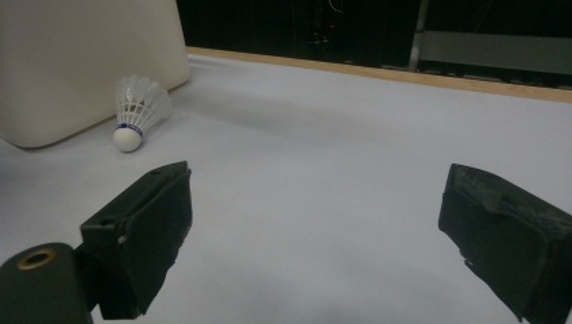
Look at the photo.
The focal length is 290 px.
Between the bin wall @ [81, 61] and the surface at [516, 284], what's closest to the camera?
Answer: surface at [516, 284]
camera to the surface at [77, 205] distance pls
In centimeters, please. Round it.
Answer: 24
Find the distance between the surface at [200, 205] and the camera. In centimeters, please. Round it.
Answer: 23
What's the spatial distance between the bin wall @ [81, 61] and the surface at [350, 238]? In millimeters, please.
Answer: 329
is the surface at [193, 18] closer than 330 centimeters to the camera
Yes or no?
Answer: Yes
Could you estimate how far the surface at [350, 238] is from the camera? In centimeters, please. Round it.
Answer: 20
